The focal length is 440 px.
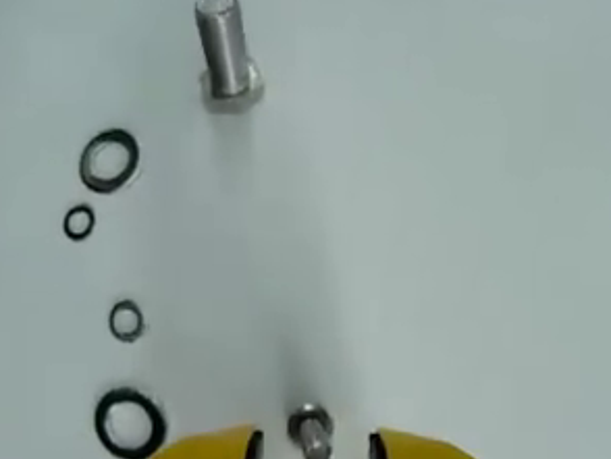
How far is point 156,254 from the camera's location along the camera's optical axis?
19.5cm

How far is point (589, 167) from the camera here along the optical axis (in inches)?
8.64

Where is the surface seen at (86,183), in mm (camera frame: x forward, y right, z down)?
(203, -111, -24)

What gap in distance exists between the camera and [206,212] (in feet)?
0.662

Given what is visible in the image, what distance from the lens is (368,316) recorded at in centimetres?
19.1

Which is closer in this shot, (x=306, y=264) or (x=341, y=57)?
(x=306, y=264)

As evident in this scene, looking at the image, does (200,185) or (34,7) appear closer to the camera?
(200,185)

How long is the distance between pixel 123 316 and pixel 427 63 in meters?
0.208

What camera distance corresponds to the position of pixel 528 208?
210 millimetres

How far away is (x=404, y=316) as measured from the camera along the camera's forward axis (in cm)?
19.2

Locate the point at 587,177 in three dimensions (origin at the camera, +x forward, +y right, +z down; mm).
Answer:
(217, 163, -31)

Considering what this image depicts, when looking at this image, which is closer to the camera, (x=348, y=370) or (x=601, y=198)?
(x=348, y=370)

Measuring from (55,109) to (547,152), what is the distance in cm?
28.0

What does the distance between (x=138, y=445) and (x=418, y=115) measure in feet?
0.696

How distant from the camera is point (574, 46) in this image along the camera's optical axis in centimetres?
24.7

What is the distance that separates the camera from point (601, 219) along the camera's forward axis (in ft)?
0.690

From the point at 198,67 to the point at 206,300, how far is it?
0.126 meters
